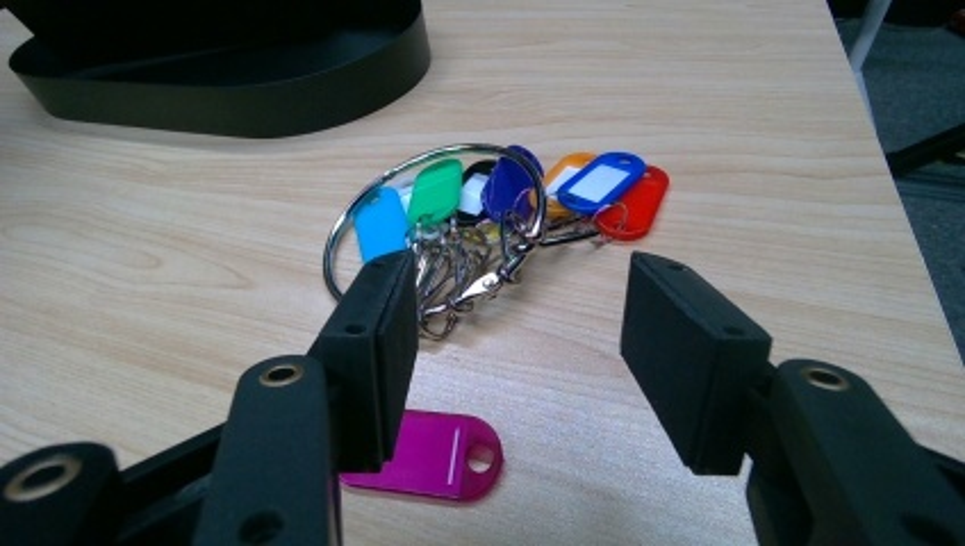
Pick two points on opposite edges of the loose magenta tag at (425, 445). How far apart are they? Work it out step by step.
True size ~ 2.0 cm
Endpoints: (420, 493), (429, 412)
Size in the image = sqrt((429 - 420)**2 + (493 - 412)**2) = 81 px
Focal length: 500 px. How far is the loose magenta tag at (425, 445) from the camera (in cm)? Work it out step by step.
Distance = focal length * true size / size in the image = 500 * 2.0 / 81 = 12.3 cm
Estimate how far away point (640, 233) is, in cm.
18.1
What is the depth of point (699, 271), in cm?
17.0
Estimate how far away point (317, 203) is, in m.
0.222
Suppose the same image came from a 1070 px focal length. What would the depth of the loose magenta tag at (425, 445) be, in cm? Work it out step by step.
Distance = focal length * true size / size in the image = 1070 * 2.0 / 81 = 26.4 cm
